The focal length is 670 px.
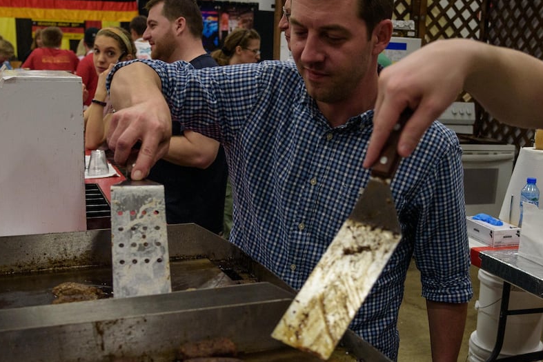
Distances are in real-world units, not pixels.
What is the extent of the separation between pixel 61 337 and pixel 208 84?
1.00m

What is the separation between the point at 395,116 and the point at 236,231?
1142mm

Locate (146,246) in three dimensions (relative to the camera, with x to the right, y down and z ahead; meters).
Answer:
(-0.25, 0.14, 1.39)

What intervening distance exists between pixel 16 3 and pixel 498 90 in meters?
12.6

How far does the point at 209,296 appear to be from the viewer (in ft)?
4.20

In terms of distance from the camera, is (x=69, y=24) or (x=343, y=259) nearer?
(x=343, y=259)

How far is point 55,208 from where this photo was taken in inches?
88.0

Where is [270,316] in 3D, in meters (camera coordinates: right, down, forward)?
(0.00, 0.26, 1.24)

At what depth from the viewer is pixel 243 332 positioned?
124cm

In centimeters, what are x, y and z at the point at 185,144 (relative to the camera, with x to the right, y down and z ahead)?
(-40, -17, 322)

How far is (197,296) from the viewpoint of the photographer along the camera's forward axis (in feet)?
4.17

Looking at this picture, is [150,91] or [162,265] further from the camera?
[150,91]

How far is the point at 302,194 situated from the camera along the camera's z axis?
179 centimetres

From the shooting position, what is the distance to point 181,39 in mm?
4133

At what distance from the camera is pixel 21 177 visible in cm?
221

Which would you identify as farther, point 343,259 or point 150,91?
point 150,91

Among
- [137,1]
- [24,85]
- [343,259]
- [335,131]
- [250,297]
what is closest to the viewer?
[343,259]

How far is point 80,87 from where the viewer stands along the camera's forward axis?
2216 millimetres

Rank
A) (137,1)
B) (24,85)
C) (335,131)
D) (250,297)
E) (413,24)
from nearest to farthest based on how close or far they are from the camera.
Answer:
(250,297) → (335,131) → (24,85) → (413,24) → (137,1)

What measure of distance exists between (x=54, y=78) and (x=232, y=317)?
4.20ft

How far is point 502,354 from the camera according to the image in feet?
9.73

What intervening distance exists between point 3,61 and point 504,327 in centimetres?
829

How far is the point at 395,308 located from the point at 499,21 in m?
5.18
